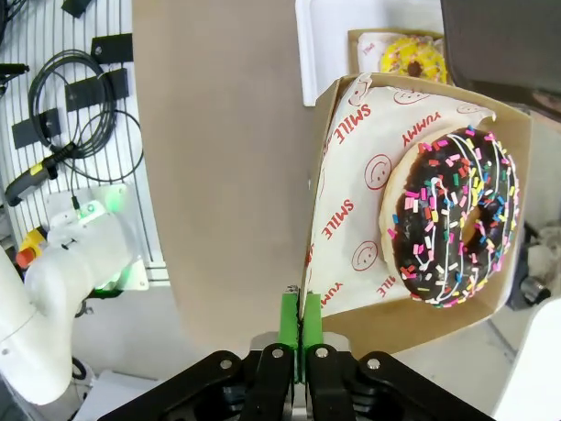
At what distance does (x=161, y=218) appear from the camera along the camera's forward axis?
49.5cm

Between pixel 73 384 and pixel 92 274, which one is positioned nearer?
pixel 92 274

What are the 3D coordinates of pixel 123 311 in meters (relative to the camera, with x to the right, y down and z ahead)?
(-0.835, 0.528, 1.566)

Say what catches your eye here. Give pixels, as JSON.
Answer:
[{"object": "sprinkled donut", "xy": [456, 216]}, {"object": "cardboard carton", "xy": [420, 310]}]

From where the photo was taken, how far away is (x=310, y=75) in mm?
405

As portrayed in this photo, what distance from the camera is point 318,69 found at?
1.373 ft

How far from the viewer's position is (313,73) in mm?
404

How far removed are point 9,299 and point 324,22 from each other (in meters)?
0.551

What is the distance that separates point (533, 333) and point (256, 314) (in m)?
0.655

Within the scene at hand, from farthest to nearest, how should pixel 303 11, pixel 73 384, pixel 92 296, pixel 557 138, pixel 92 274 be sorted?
pixel 73 384
pixel 557 138
pixel 92 296
pixel 92 274
pixel 303 11

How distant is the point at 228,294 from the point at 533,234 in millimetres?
1300

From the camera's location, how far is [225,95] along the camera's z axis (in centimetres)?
44.1

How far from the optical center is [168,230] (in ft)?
1.642

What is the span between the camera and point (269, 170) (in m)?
0.469

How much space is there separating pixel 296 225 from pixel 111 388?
5.874 feet

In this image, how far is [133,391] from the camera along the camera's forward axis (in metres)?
1.572

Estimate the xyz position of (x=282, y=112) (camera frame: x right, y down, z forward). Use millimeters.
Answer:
(3, -136, 446)

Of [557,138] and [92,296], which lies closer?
[92,296]
